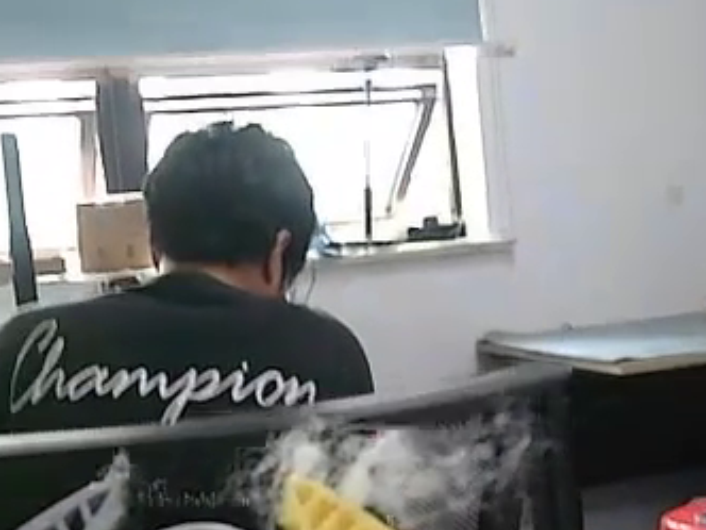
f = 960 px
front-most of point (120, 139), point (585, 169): point (120, 139)
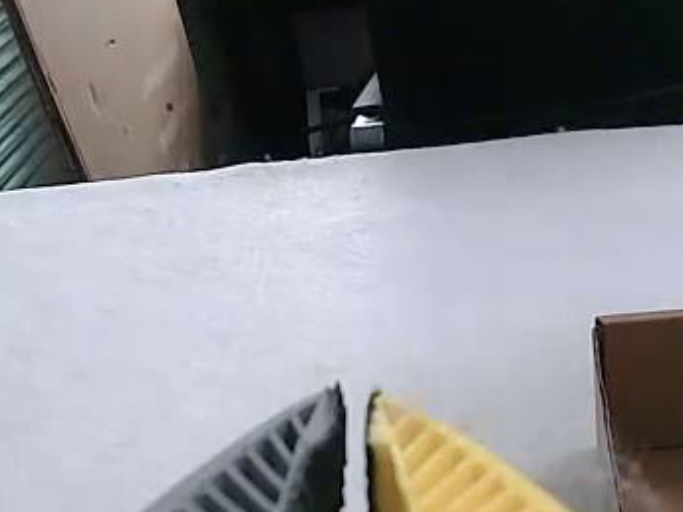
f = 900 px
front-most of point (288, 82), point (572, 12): point (572, 12)
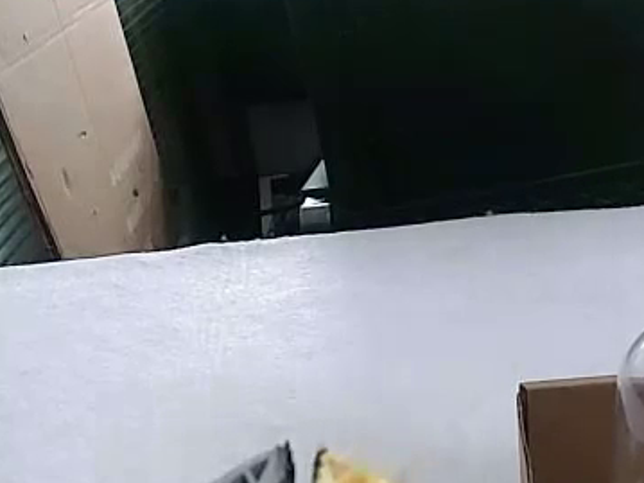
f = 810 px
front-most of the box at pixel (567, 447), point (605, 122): the box at pixel (567, 447)
